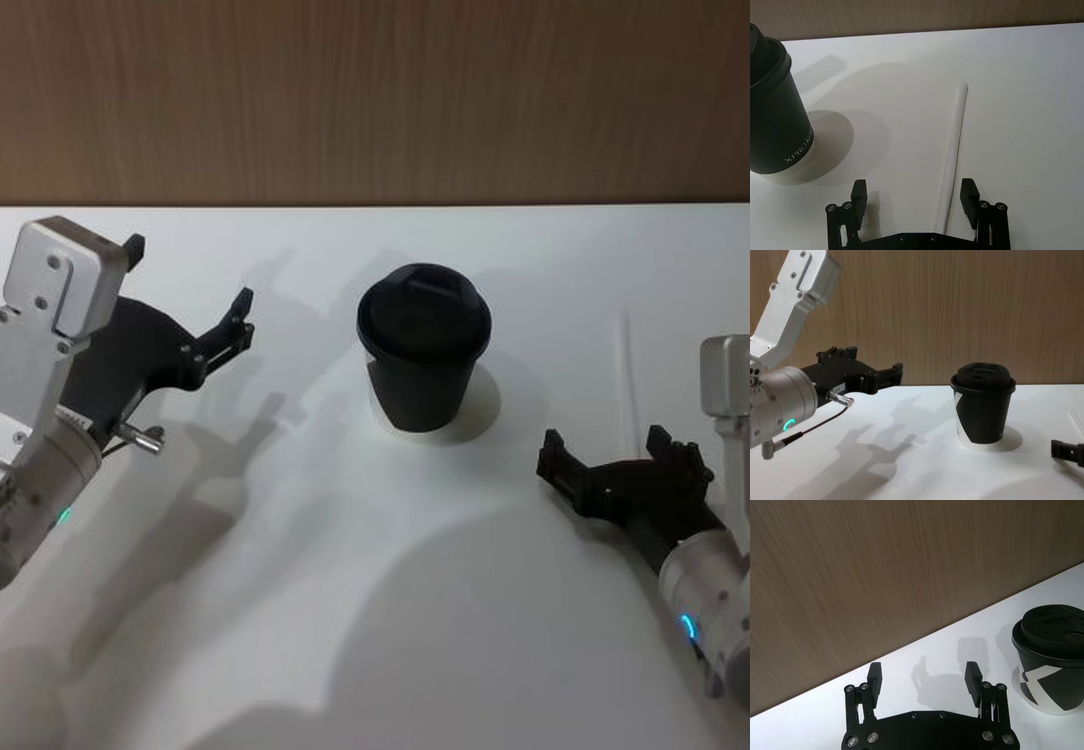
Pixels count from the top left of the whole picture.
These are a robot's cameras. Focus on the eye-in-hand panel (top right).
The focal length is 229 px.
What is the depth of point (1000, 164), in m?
0.196
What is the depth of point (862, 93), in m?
0.269
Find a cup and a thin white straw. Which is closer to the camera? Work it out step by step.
Cup: pixel (756, 104), depth ≈ 13.9 cm
Thin white straw: pixel (953, 153), depth ≈ 20.5 cm
Compare the depths: 13.9 < 20.5
Closer: cup
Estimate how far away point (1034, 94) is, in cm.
24.6
